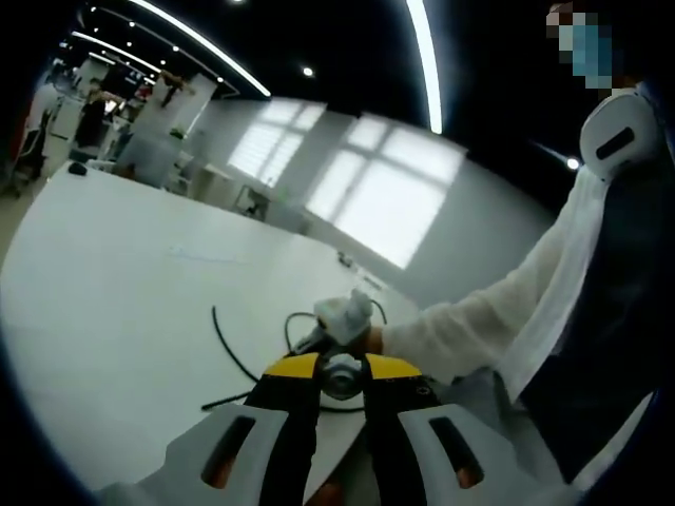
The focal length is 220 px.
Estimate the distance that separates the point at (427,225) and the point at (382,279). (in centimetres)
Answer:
That's roughly 82.5 centimetres.
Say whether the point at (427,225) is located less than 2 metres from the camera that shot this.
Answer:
No.
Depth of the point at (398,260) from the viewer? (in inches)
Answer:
Roughly 98.6 inches from the viewpoint.
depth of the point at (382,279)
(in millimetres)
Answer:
Around 2547 millimetres.
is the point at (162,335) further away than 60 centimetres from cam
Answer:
No.
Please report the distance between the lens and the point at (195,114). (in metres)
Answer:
Depth: 3.535 metres.
